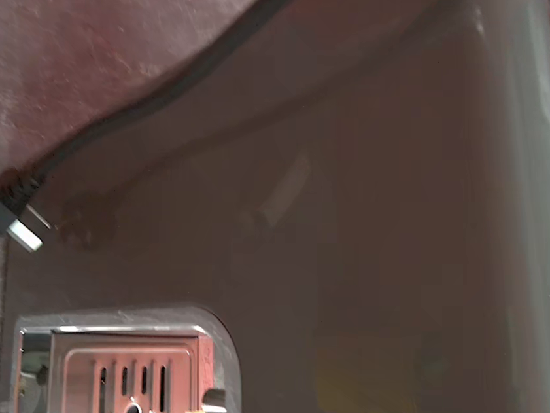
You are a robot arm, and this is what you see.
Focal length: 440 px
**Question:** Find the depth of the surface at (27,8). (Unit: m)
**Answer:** About 0.302 m.

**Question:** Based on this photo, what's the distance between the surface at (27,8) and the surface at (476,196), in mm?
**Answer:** About 324 mm.

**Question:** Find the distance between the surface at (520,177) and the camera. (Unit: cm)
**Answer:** About 10.3 cm.

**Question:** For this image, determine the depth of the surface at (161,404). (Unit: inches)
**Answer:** About 11.4 in.

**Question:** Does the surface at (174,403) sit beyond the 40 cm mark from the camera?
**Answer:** Nope.

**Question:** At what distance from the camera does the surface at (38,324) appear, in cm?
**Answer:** About 21.5 cm.

